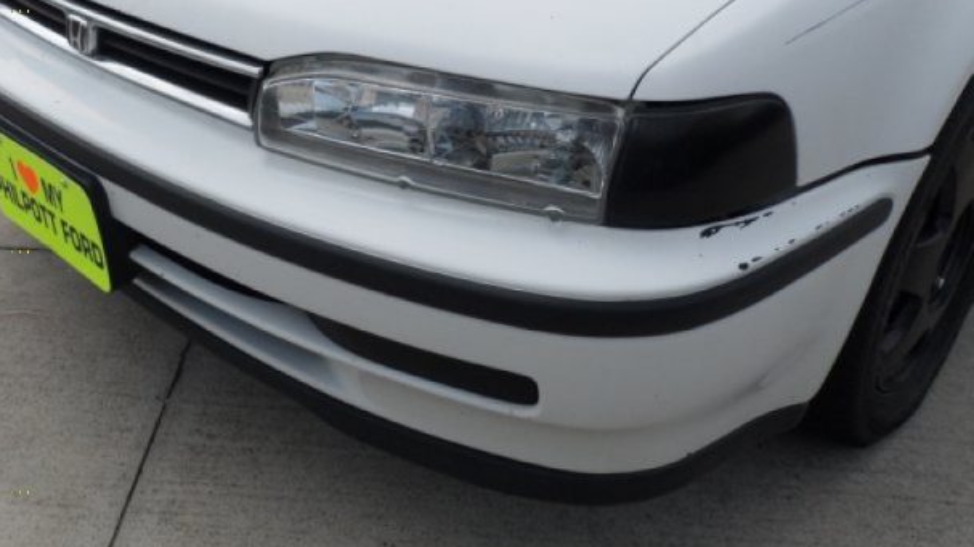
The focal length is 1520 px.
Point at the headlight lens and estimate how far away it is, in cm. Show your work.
Pixel: (443, 132)
Edge pixels: (260, 100), (610, 164)
Apparent size = √((610 - 260)² + (164 - 100)²) = 356 px
True size ≈ 41.8 cm
Depth = focal length · true size / apparent size = 1520 · 41.8 / 356 = 178.5 cm
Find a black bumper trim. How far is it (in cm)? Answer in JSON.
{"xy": [427, 279], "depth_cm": 173.6}
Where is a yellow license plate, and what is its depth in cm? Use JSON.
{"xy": [45, 204], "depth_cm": 219.2}
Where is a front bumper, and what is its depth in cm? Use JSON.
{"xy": [451, 283], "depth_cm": 172.6}
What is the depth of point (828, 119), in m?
1.774
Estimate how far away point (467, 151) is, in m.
1.774
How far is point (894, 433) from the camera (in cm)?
231.0
